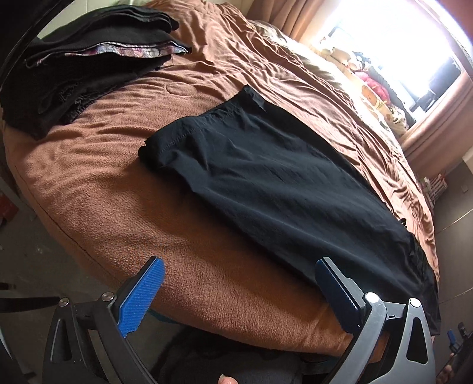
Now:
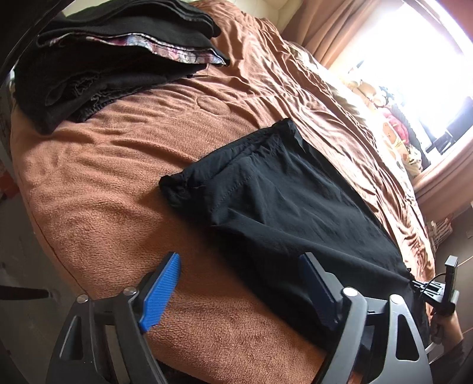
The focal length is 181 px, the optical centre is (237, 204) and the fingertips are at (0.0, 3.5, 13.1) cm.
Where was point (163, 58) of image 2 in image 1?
[130, 58]
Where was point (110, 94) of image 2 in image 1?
[89, 96]
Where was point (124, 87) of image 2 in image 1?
[100, 88]
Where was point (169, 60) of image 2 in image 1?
[135, 58]
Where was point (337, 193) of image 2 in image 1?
[301, 146]
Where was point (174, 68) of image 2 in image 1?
[141, 64]
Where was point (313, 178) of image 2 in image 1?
[273, 133]
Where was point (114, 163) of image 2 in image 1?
[101, 146]
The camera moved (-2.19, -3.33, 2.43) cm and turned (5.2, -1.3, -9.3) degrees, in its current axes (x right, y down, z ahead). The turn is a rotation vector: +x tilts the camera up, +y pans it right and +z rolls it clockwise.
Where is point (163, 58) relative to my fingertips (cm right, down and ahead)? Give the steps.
Same point in image 1: (130, 58)
Lens distortion: too large to triangulate
Estimated depth ≈ 15.1 cm
Right of the camera ≈ -9.0 cm
Down from the camera ≈ -17.7 cm
Offset = (right, down, depth) − fingertips = (-9.0, -17.7, 15.1) − (0.0, 3.5, 13.1) = (-9.0, -21.2, 2.0) cm
Between the fingers? no
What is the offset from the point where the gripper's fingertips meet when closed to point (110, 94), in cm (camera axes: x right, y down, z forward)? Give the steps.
Same point in image 1: (89, 96)
Lens distortion: too large to triangulate
Estimated depth ≈ 14.5 cm
Right of the camera ≈ -15.3 cm
Down from the camera ≈ -13.1 cm
Offset = (right, down, depth) − fingertips = (-15.3, -13.1, 14.5) − (0.0, 3.5, 13.1) = (-15.3, -16.6, 1.4) cm
Between the fingers? no
